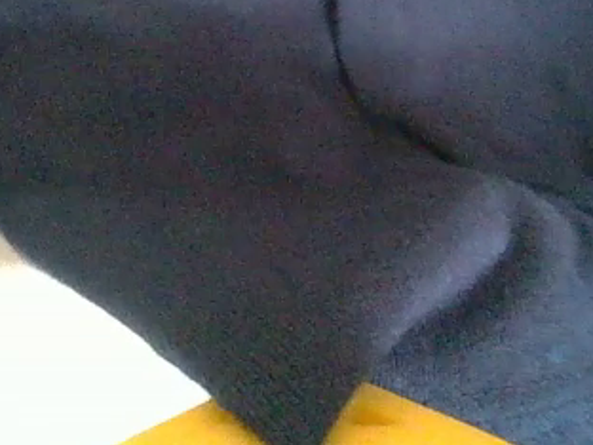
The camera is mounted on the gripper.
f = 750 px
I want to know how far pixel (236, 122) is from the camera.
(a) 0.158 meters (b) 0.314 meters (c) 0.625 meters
(a)
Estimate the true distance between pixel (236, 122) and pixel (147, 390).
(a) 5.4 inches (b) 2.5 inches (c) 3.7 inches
(b)
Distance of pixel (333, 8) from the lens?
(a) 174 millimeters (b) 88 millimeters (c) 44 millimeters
(a)
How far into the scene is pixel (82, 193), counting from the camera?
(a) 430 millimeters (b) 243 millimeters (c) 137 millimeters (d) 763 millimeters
(c)
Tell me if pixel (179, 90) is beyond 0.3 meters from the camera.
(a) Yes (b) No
(b)
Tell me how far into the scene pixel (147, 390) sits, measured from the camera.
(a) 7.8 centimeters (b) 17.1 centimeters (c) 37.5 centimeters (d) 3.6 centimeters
(b)
